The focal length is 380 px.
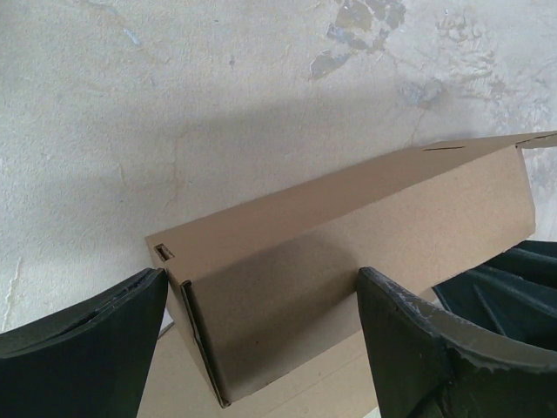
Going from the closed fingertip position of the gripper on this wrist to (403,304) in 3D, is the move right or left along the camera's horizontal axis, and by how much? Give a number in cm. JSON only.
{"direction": "right", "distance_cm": 4.1}

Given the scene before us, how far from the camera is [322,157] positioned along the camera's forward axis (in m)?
0.25

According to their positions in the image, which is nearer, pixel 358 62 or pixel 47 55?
pixel 47 55

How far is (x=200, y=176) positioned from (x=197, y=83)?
0.05 m

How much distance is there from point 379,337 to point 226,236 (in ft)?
0.24

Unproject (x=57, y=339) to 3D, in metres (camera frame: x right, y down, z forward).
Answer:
(-0.045, 0.027, 0.076)

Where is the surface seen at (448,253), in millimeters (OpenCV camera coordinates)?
(78, 20, 169)

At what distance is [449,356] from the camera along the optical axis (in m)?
0.07

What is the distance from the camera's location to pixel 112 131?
7.35 inches

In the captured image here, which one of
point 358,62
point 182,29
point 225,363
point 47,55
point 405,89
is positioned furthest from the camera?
point 405,89

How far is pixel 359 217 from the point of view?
14.6 cm

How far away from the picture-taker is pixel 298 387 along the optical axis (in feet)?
0.86

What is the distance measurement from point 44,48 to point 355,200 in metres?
0.16

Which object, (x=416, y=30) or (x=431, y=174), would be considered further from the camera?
(x=416, y=30)

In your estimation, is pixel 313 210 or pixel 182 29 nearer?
pixel 313 210

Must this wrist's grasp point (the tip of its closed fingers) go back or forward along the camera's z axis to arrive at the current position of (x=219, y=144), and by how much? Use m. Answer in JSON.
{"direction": "forward", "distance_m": 0.065}

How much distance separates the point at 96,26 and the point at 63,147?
6.0cm

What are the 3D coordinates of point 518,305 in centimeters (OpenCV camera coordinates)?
(12.3, 4.9, 18.9)

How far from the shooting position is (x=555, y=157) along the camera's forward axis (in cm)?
37.7

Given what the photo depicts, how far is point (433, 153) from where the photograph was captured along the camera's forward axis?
226 millimetres

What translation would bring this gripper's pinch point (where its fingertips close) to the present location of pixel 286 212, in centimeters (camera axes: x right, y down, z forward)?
(1.1, -2.5, 2.5)

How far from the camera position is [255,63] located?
21.6cm

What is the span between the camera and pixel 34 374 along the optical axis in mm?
67

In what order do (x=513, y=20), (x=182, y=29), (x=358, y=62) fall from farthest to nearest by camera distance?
(x=513, y=20), (x=358, y=62), (x=182, y=29)

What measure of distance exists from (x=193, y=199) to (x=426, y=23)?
21.3 centimetres

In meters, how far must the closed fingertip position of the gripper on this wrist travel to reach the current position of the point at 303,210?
0.04

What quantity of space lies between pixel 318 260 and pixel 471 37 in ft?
0.86
